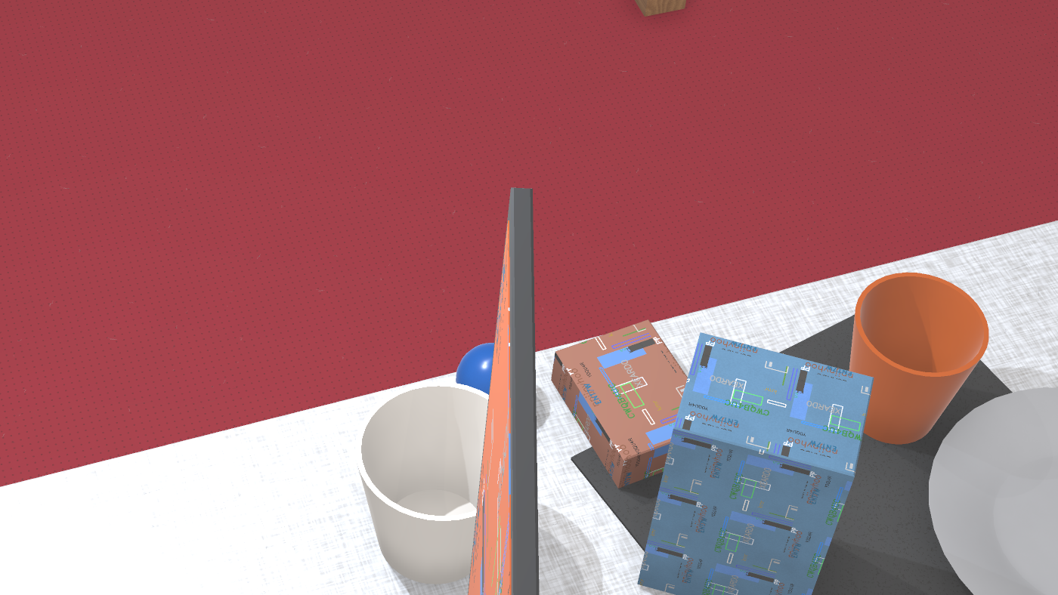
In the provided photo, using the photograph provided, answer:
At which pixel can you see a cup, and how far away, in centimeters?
(916, 340), 115.1 centimeters

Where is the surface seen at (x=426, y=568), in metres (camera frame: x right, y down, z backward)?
(-0.055, 0.147, -1.038)

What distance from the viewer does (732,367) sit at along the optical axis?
0.980 meters

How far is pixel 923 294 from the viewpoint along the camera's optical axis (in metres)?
1.129

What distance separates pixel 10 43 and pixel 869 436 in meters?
1.594

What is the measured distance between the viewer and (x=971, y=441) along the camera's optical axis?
1129mm

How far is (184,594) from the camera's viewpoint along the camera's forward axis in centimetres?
104.0

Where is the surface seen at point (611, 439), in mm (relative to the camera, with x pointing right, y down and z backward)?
(47, 81, -1091)

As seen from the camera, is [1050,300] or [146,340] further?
[146,340]

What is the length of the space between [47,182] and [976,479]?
144.8 cm

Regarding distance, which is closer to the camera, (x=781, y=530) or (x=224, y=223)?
(x=781, y=530)

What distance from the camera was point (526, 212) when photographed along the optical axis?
692mm

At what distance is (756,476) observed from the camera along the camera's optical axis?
37.90 inches

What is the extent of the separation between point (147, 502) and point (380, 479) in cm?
13.4

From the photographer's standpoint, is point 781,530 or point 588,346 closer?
point 781,530

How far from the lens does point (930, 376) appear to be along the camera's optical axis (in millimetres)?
1073

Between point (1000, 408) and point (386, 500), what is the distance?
38.9 cm

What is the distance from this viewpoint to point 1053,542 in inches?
43.31
